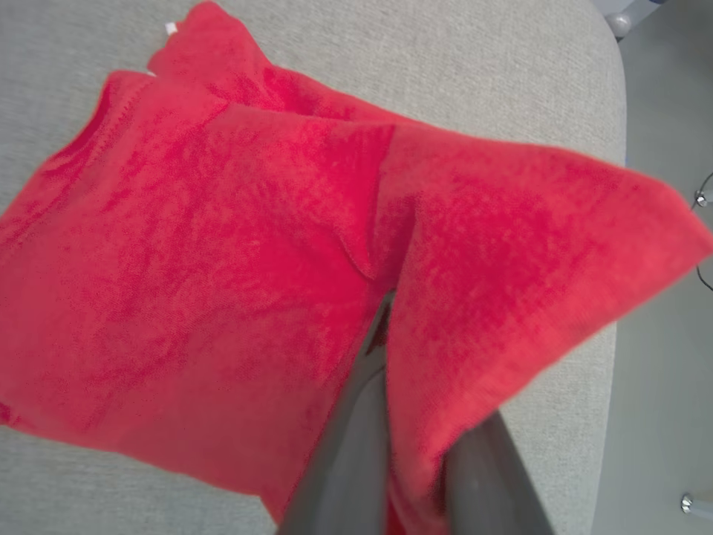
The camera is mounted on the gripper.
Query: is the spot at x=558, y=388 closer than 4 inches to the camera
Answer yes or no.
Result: no
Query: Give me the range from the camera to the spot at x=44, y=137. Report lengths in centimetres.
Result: 16.9 centimetres
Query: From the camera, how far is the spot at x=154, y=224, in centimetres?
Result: 16.0 centimetres
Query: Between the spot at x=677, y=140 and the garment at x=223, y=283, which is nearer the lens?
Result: the garment at x=223, y=283
